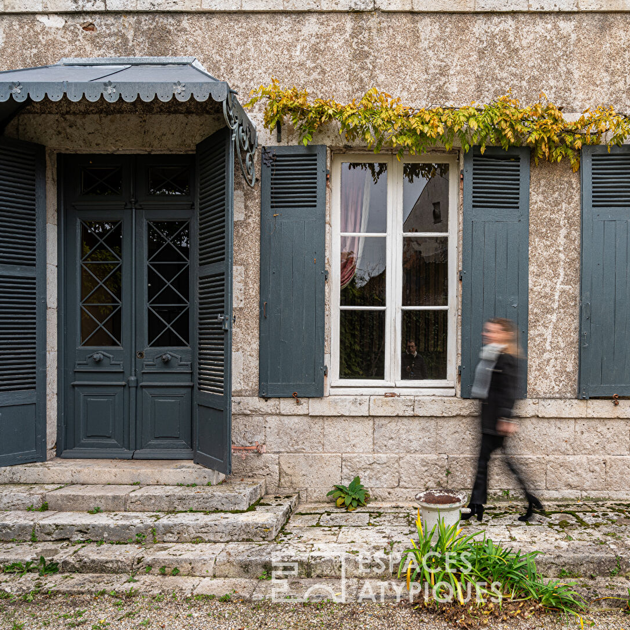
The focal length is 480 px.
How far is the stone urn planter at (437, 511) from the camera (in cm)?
315.0
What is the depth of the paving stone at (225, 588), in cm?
306.6
